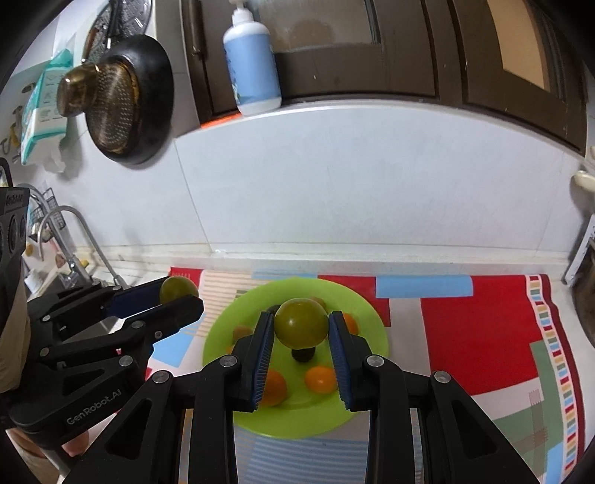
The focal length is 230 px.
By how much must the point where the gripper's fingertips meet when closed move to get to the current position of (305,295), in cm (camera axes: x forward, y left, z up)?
(18.2, -0.5, -1.8)

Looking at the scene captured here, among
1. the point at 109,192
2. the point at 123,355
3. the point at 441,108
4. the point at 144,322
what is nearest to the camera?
the point at 123,355

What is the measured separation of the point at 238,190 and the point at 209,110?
15.2 cm

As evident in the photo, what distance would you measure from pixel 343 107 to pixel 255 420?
338 millimetres

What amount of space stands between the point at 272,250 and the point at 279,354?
15.9cm

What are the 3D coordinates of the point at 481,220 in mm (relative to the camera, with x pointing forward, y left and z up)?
(246, -253, 49)

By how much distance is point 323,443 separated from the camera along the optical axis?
16.7 cm

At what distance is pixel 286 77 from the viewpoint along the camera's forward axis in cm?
24.6

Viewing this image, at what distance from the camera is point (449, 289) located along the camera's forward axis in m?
0.282

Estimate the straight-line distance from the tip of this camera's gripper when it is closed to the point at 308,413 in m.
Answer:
0.132

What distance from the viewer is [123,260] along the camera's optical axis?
0.452m

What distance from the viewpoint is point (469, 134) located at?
0.607 ft

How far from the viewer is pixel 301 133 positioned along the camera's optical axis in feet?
0.773

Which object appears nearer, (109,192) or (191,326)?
(191,326)

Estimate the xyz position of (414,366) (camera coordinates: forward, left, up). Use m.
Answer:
(0.217, -0.129, -0.126)

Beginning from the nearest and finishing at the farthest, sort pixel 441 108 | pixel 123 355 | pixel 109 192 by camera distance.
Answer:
pixel 123 355, pixel 441 108, pixel 109 192

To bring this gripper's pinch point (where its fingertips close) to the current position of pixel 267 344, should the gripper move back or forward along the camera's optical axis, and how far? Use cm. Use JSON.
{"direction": "back", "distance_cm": 3.6}

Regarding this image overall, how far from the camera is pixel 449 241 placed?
0.279m

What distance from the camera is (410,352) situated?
0.762ft

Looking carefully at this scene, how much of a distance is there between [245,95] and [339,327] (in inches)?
10.63

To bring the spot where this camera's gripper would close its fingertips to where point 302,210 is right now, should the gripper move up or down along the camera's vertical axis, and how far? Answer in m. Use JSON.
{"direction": "up", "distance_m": 0.098}

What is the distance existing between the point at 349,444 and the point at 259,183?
0.320 m

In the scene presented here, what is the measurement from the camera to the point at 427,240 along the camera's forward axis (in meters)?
0.287

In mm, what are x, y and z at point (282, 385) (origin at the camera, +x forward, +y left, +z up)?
(199, 18, -127)

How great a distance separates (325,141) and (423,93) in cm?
16.6

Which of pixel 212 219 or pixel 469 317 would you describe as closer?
pixel 469 317

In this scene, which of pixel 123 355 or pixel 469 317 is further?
pixel 469 317
